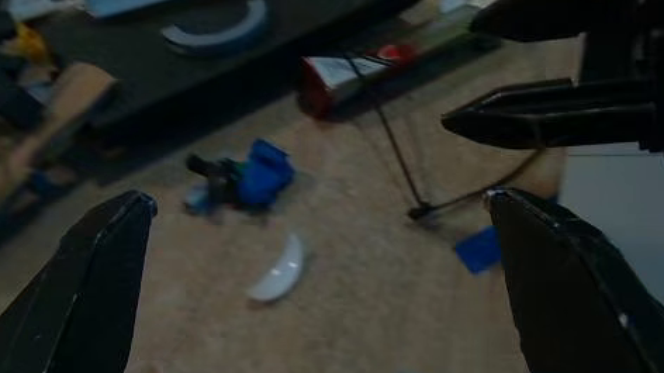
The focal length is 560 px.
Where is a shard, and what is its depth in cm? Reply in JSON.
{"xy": [279, 268], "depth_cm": 25.9}
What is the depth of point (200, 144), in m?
0.335
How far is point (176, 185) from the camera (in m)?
0.311
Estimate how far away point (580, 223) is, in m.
0.086
